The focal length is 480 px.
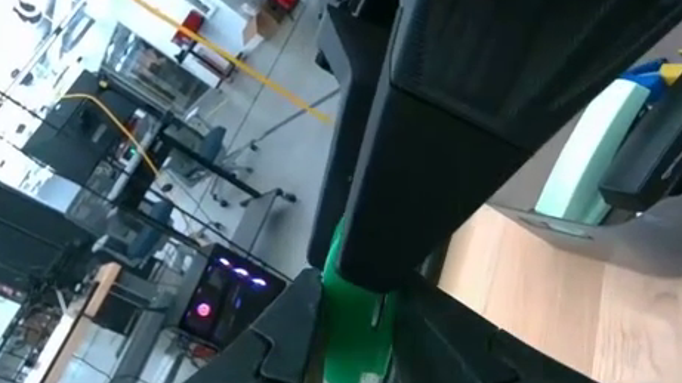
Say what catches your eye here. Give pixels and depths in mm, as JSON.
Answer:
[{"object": "green stapler", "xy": [348, 318], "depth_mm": 94}]

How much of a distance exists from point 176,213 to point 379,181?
2843 millimetres

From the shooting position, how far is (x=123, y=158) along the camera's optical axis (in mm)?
2477

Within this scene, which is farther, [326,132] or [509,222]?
[326,132]

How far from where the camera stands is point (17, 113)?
10.086 ft

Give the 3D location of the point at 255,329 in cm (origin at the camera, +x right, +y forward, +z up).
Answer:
(-1.4, 7.4, -2.2)

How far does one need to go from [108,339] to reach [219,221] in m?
1.028

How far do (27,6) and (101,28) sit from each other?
0.499 m

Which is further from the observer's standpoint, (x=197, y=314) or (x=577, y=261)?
(x=197, y=314)

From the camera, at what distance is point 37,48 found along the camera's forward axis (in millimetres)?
3268

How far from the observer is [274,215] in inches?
124.43

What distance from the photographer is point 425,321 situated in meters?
0.079

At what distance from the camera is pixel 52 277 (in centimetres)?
240.0

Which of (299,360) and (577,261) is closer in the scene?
(299,360)

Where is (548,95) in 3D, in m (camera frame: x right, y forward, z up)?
(0.032, 0.078, 0.015)

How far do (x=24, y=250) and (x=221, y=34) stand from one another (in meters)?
2.588

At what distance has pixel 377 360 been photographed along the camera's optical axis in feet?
0.316

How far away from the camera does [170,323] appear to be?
221.0cm
